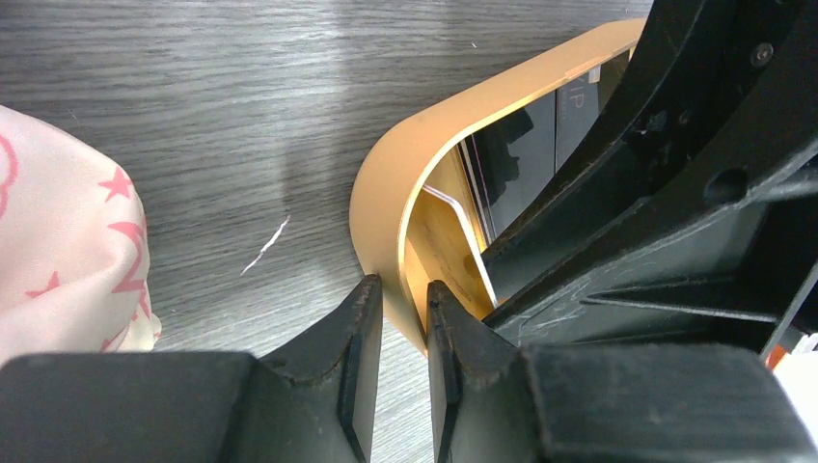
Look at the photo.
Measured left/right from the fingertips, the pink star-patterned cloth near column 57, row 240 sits 6.7 cm to the left.
